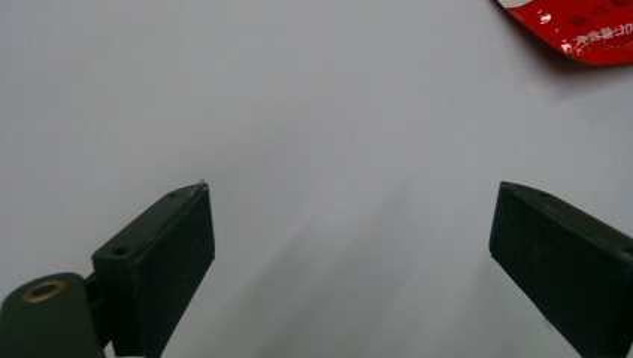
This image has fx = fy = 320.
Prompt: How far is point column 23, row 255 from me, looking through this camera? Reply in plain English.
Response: Along the camera's viewing axis, point column 23, row 255 is 144 mm out.

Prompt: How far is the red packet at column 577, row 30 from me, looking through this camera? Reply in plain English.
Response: Along the camera's viewing axis, the red packet at column 577, row 30 is 176 mm out.

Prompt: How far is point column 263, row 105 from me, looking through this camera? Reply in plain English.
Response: Along the camera's viewing axis, point column 263, row 105 is 182 mm out.

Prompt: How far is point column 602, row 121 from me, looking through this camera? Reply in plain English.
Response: Along the camera's viewing axis, point column 602, row 121 is 161 mm out.

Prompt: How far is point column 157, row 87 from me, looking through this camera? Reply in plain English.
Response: Along the camera's viewing axis, point column 157, row 87 is 196 mm out.

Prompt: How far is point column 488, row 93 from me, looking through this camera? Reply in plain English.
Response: Along the camera's viewing axis, point column 488, row 93 is 176 mm out.

